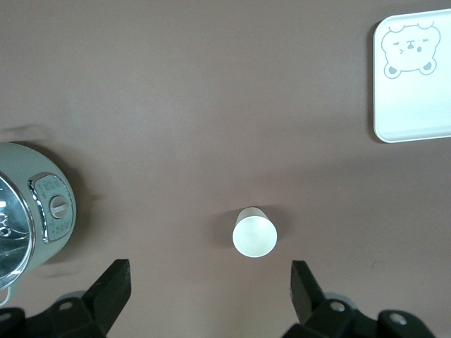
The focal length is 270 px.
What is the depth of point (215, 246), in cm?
56.7
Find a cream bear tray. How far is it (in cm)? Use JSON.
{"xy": [412, 42], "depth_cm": 48.4}
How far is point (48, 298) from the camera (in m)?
0.599
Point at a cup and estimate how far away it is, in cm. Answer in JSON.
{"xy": [254, 236], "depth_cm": 46.7}
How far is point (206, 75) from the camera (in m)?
0.505
